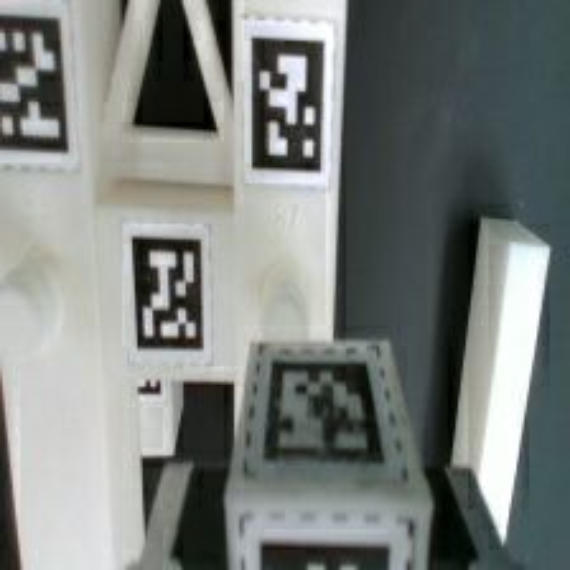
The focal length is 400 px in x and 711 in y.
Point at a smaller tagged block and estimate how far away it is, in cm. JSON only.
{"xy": [326, 474], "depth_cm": 6.2}
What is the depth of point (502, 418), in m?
0.210
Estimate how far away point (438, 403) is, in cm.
24.1
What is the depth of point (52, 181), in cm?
11.7
